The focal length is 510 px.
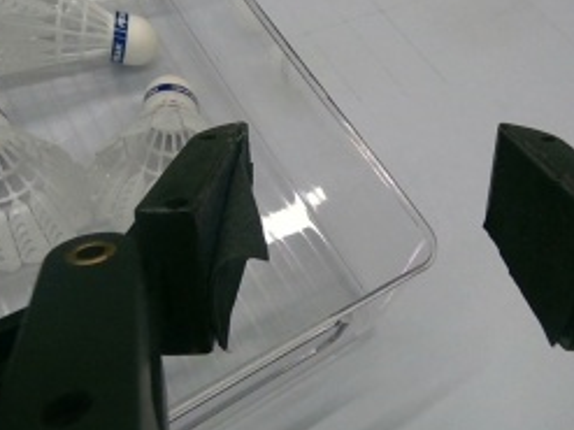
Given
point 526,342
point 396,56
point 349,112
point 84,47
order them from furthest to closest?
1. point 396,56
2. point 349,112
3. point 84,47
4. point 526,342

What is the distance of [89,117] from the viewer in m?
0.267

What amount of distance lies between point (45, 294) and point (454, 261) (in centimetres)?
21.1

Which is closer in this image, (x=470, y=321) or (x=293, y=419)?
(x=293, y=419)

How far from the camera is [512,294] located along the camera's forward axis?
0.241m

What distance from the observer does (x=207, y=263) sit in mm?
86

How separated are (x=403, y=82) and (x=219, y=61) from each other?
0.365ft

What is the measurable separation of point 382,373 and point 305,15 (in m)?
0.228

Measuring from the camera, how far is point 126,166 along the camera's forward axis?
0.231 m

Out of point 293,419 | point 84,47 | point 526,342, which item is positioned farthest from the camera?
point 84,47

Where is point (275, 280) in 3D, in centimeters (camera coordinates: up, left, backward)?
(-2.9, 0.4, -23.4)

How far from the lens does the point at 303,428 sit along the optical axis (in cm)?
20.4

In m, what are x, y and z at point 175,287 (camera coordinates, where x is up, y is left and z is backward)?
(-0.011, 0.017, -0.084)

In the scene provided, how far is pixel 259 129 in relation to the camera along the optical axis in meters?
0.275

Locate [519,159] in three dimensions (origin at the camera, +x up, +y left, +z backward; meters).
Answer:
(0.011, -0.046, -0.094)

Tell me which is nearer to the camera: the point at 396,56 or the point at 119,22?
the point at 119,22

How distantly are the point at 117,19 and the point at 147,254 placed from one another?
217mm

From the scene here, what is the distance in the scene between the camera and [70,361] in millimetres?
61

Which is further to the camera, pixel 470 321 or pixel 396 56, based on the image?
pixel 396 56

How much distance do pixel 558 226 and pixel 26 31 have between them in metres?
0.242

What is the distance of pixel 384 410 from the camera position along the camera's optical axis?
0.210 m

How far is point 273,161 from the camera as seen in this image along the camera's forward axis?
266 millimetres

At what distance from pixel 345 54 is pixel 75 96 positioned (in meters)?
0.155
